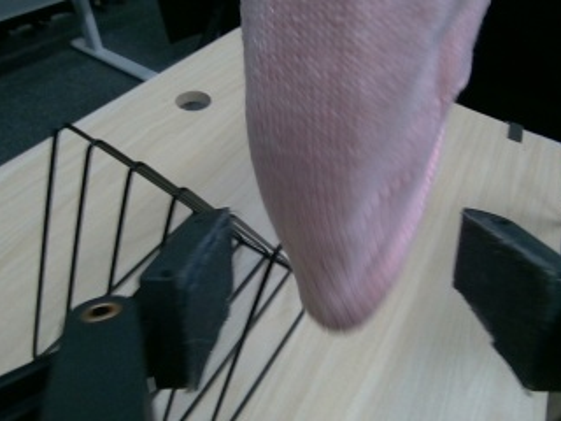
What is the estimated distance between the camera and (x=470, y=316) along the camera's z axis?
14.30 inches

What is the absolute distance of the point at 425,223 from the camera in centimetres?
43.6

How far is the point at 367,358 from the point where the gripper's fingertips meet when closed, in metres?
0.261

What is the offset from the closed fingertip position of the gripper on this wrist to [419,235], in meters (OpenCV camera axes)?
(0.141, 0.022, 0.312)

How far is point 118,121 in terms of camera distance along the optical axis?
0.520m

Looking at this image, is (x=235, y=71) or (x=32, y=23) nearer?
(x=235, y=71)

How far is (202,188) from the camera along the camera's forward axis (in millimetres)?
453

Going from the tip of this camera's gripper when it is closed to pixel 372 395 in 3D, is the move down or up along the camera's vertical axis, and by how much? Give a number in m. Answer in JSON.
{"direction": "down", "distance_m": 0.149}

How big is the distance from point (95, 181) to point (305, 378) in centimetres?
31.9

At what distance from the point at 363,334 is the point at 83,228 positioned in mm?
303

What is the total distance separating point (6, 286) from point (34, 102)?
1605mm

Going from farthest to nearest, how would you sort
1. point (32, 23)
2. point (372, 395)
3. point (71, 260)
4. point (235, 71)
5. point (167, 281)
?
1. point (32, 23)
2. point (235, 71)
3. point (71, 260)
4. point (372, 395)
5. point (167, 281)

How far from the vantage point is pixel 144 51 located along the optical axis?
1.974m

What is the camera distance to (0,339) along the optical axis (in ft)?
1.094

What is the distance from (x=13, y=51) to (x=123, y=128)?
1.857 metres

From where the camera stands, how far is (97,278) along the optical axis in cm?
37.3

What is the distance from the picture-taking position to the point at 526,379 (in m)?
0.071

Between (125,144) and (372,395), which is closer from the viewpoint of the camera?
(372,395)

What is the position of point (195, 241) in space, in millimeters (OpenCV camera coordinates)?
(-18, 7, 83)

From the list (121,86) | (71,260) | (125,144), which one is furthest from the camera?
(121,86)

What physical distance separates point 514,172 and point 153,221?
1.557 feet

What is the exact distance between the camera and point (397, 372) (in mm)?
327

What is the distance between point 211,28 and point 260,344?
1486 millimetres

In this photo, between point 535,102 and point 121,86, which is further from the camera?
point 121,86

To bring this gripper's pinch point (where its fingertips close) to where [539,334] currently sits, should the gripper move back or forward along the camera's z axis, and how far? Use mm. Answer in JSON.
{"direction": "back", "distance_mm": 44}

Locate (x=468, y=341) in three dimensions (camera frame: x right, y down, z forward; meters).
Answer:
(0.180, 0.125, 0.347)

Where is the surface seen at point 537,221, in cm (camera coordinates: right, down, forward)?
(32.2, 1.4, 44.9)
